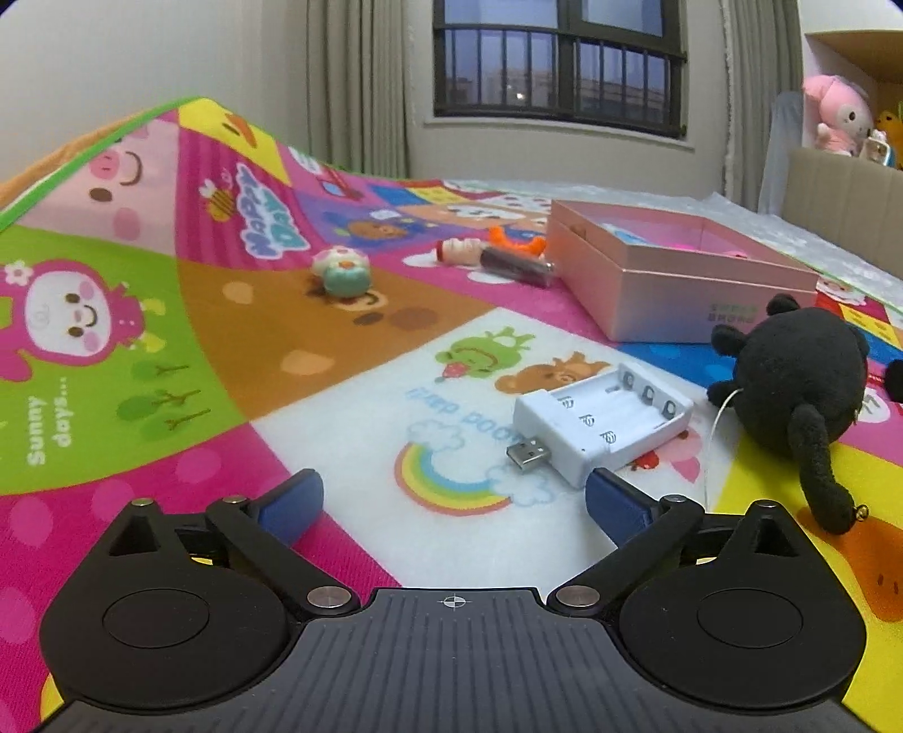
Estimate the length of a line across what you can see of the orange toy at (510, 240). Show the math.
Physical size ≈ 5.6 cm
Endpoints: (488, 236), (544, 248)
Size in the image = sqrt((544 - 488)^2 + (248 - 236)^2) = 57 px
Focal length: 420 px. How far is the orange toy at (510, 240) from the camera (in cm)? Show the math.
Depth = focal length * physical size / size in the image = 420 * 5.6 / 57 = 41.3 cm
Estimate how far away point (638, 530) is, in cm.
10.0
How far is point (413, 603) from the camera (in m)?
0.059
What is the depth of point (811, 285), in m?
0.241
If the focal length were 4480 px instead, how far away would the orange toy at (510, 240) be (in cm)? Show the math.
Depth = focal length * physical size / size in the image = 4480 * 5.6 / 57 = 440.1 cm
